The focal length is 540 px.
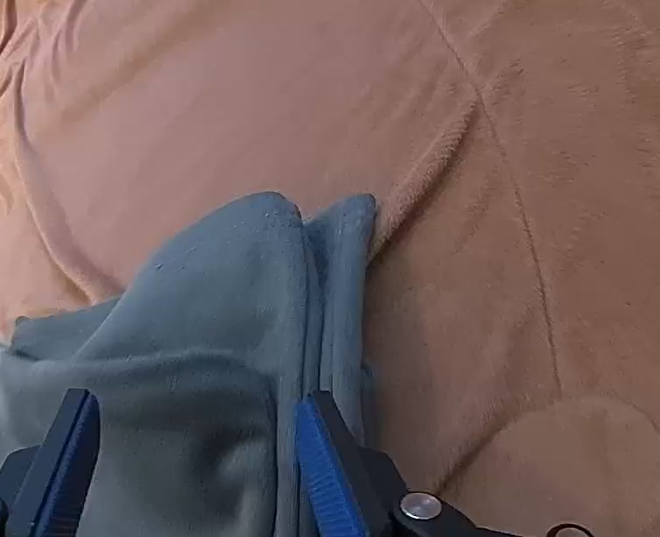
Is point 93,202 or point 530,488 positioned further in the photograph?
point 93,202

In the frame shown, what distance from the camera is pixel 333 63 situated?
21.5 cm

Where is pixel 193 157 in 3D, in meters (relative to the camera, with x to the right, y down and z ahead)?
(-0.060, -0.050, 0.244)

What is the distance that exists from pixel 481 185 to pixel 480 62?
47 mm

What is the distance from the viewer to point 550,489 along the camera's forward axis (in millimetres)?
114

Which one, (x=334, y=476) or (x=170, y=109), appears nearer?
(x=334, y=476)

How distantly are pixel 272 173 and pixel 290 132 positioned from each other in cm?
1.8

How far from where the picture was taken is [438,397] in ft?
0.456

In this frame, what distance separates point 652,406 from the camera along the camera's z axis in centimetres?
11.0

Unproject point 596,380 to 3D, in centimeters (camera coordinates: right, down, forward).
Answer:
(6.3, 2.5, 12.0)

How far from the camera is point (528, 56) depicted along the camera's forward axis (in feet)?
0.545

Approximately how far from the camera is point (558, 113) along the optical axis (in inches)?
6.03

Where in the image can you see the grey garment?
(204, 377)

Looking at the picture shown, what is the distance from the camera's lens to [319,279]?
164 mm

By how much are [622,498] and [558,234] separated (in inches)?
2.66

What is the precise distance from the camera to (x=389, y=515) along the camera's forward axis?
0.079m

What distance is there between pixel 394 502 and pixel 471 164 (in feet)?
0.354

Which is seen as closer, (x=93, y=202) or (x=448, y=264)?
(x=448, y=264)
